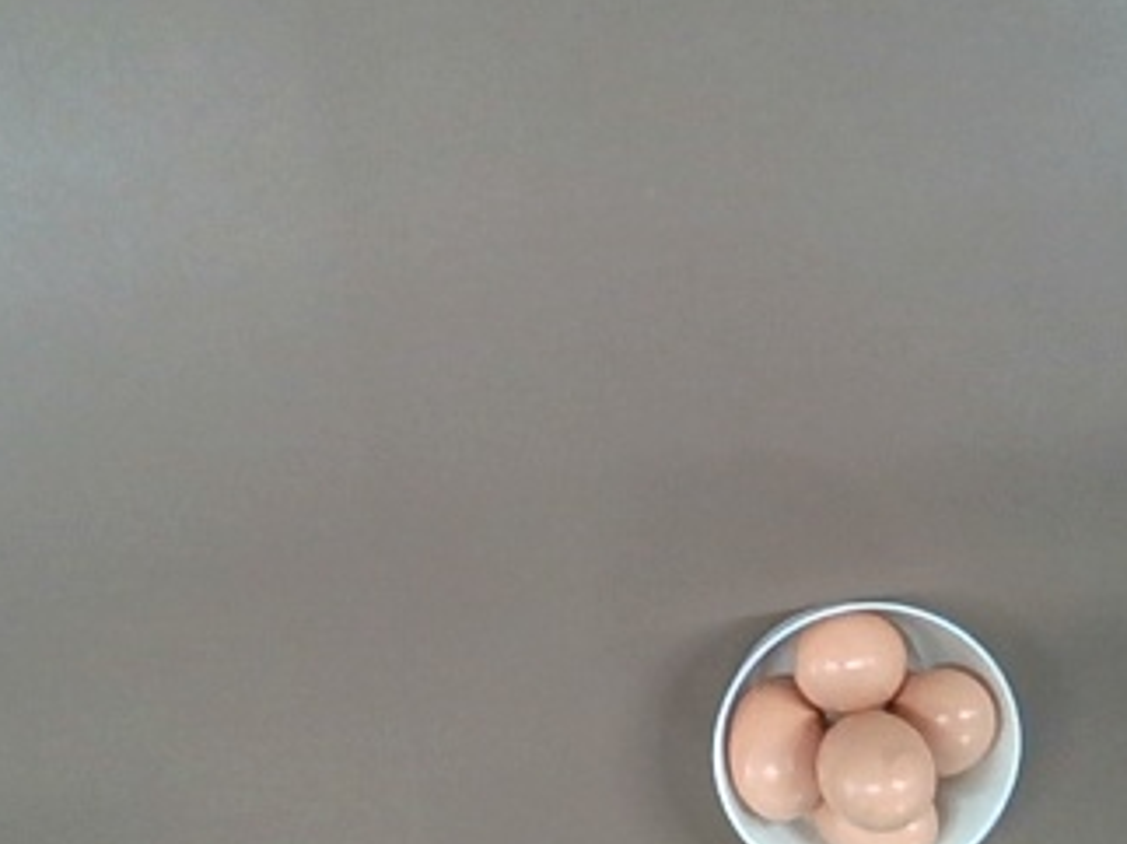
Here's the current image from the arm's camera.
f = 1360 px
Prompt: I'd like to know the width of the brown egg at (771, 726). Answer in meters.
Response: 0.034 meters

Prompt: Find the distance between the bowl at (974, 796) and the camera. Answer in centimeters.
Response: 53.2 centimeters

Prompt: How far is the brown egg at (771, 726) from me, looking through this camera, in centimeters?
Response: 52.7 centimeters

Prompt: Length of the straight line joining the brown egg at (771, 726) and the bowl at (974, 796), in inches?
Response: 3.4 inches

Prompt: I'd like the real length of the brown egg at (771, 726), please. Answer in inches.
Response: 2.1 inches

